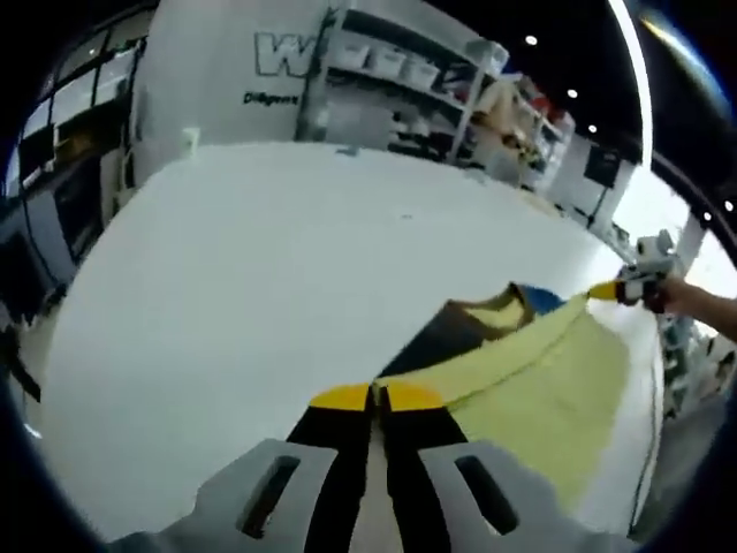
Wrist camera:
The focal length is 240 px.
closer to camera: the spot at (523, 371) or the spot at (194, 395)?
the spot at (194, 395)
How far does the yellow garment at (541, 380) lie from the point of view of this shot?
17.3 centimeters
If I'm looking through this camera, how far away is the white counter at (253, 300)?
19.2 centimeters
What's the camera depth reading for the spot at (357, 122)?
151.2 centimeters
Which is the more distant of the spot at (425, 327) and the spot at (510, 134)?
the spot at (510, 134)
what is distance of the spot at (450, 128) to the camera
277.2 centimeters
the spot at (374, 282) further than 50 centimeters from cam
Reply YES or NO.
NO
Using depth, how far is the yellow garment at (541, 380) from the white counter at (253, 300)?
27.0 centimeters
